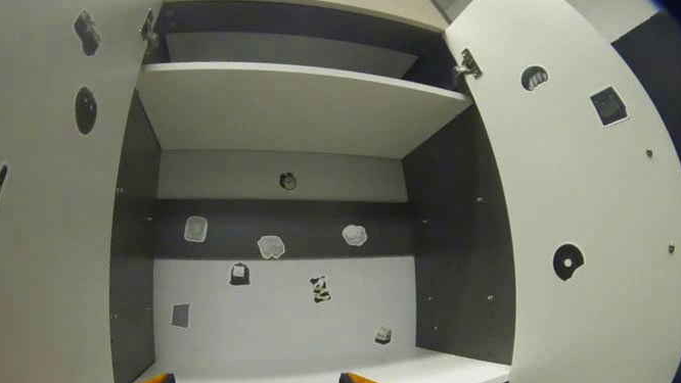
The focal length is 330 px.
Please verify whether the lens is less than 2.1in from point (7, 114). No
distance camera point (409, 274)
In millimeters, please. 607mm
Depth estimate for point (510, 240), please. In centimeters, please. 37.6cm
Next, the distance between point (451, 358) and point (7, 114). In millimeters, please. 589mm
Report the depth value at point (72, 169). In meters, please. 0.163m
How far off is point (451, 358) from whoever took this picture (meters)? 0.434m
